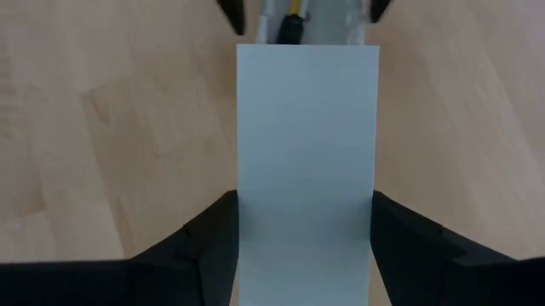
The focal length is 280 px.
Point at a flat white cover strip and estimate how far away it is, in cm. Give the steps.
Pixel: (307, 145)
Endpoints: (238, 175), (373, 175)
Size in pixels = 373 − 238 = 135 px
Real size ≈ 4.8 cm
Distance = focal length × real size ÷ size in pixels = 280 × 4.8 ÷ 135 = 10.0 cm
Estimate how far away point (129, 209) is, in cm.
17.7
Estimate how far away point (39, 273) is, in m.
0.035
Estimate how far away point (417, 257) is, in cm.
6.9
